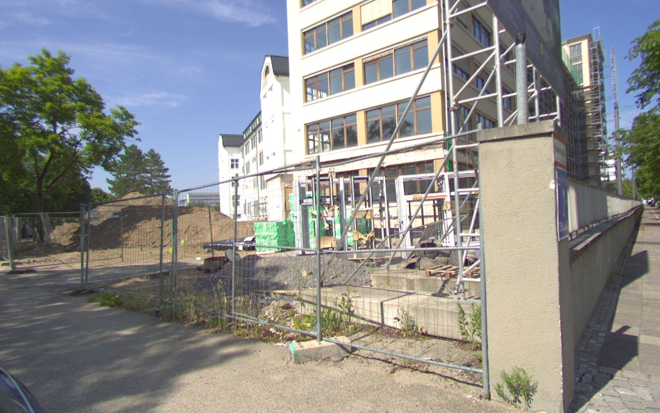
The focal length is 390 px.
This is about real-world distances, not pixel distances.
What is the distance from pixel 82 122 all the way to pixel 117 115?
10.5ft

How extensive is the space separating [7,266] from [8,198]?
1744 inches

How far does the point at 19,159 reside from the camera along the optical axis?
21803mm

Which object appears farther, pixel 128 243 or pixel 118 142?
pixel 118 142

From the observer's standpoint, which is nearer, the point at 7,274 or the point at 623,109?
the point at 7,274

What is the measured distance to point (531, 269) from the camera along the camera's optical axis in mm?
6736

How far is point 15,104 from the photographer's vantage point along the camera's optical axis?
21.6 meters

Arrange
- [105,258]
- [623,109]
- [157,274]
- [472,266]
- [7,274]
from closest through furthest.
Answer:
[472,266] → [157,274] → [7,274] → [105,258] → [623,109]

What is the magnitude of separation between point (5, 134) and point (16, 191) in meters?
33.8

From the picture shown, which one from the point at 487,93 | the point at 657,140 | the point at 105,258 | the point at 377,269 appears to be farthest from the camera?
the point at 657,140

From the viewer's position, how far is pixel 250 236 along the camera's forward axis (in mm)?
20007

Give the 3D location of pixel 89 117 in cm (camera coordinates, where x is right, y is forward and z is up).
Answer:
(-1387, 2225, 496)

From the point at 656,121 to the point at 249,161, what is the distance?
216 ft

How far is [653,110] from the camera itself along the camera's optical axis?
807 inches

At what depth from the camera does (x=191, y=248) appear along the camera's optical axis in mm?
19777

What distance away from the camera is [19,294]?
9244 mm

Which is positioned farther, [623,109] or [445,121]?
[623,109]

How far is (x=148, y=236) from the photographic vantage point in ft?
74.2

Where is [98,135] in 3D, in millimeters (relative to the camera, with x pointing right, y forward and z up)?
(-13417, 22416, 4015)

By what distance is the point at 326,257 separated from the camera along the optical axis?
907 centimetres

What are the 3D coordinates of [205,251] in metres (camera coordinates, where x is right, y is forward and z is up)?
(-5.74, 17.87, -2.03)

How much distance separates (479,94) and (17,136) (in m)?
30.1

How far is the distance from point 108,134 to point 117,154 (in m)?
1.18
